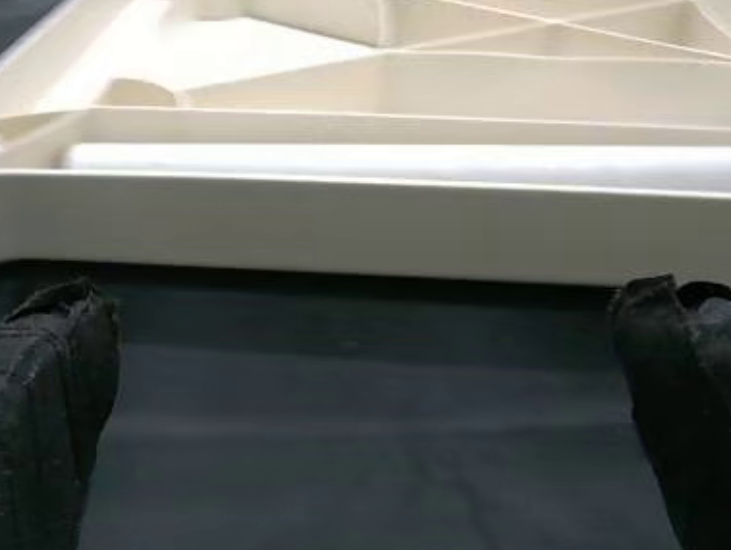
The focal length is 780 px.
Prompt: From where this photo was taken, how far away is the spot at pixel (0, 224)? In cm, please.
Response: Roughly 22.8 centimetres.

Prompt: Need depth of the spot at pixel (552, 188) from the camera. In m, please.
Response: About 0.226 metres from the camera.

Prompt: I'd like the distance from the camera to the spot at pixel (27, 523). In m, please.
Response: Maybe 0.074 metres.

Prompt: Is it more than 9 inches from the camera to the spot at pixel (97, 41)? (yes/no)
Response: Yes.

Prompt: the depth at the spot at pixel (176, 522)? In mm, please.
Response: Depth: 173 millimetres.

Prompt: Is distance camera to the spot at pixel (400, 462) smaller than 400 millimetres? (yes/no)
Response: Yes.

